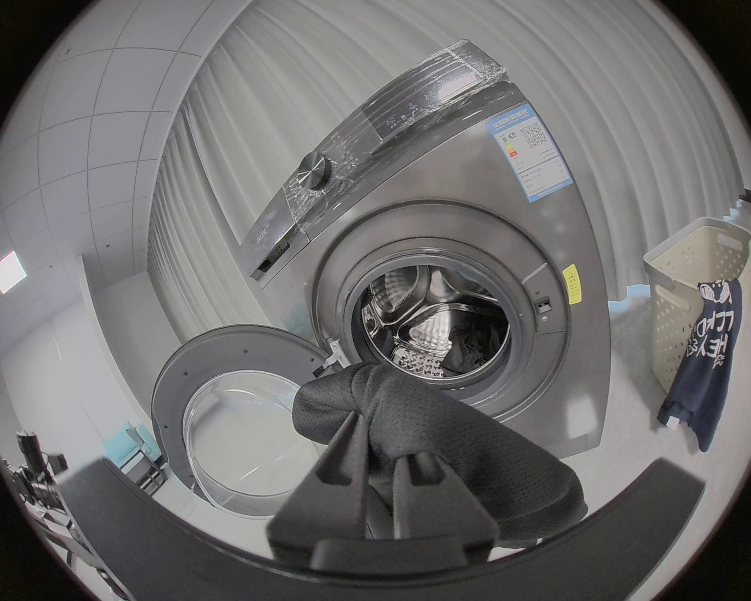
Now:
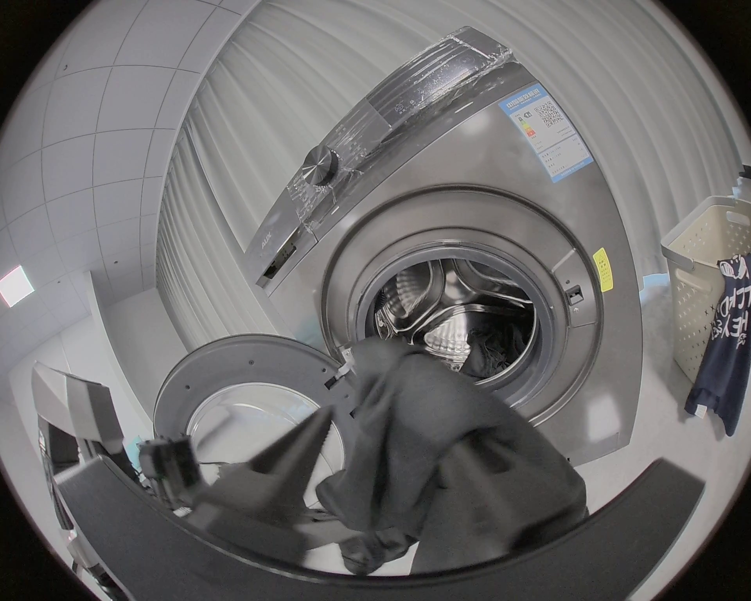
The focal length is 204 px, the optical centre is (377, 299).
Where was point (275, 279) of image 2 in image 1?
[269, 273]
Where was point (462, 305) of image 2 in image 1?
[447, 303]
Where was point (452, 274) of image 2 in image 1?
[437, 273]
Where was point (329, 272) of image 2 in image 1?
[319, 270]
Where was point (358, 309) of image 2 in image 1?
[345, 305]
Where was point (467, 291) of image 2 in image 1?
[451, 290]
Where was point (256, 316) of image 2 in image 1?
[247, 304]
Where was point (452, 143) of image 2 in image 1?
[438, 160]
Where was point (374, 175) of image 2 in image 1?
[365, 185]
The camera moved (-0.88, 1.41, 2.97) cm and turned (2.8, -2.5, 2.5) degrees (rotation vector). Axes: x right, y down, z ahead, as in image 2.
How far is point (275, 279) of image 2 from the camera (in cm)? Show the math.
Match in image 1: (269, 273)
Lens distortion: too large to triangulate
Depth: about 38.8 cm
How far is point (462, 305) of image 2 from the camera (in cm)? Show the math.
Match in image 1: (447, 303)
Lens distortion: small
Corrected for the turn = (447, 303) rotated by (-2.8, 2.5, -2.5) degrees = (458, 310)
Parallax in y = 310 - 305 = 5 px, too small to triangulate
Depth: about 54.4 cm
